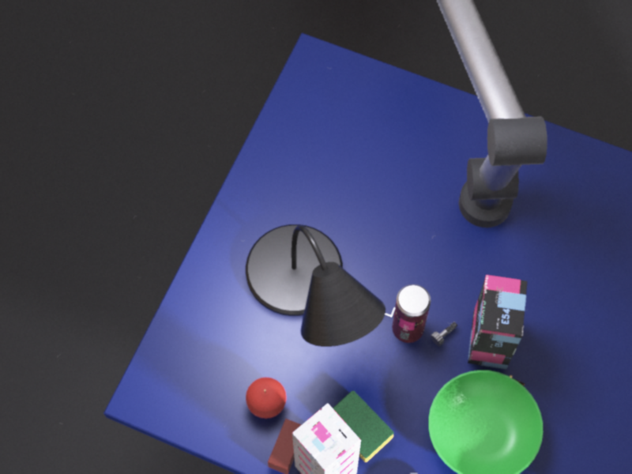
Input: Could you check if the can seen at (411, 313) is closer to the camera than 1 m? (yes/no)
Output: No
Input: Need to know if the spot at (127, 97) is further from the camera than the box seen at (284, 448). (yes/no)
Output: Yes
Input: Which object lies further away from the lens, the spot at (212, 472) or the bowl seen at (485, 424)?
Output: The spot at (212, 472)
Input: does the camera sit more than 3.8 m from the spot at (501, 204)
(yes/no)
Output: No
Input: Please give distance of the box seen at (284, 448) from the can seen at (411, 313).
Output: Roughly 0.29 m
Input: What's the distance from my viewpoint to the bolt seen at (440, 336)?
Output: Roughly 1.86 m
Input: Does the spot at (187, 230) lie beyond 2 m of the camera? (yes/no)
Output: Yes
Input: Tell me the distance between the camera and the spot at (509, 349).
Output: Roughly 1.77 m
